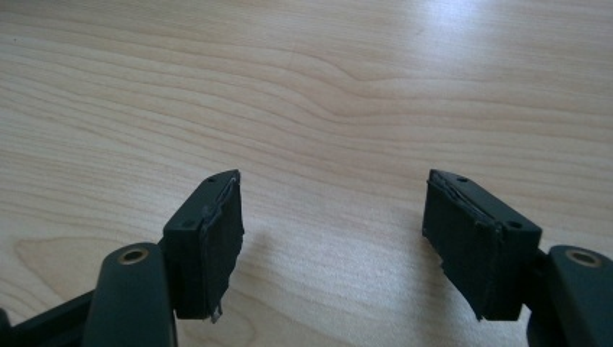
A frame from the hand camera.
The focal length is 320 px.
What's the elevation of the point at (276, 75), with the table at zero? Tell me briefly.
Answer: Measured up from the table, the point at (276, 75) is at 0.0 centimeters.
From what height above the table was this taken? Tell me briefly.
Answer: The lens's height over the table is 10.7 centimeters.
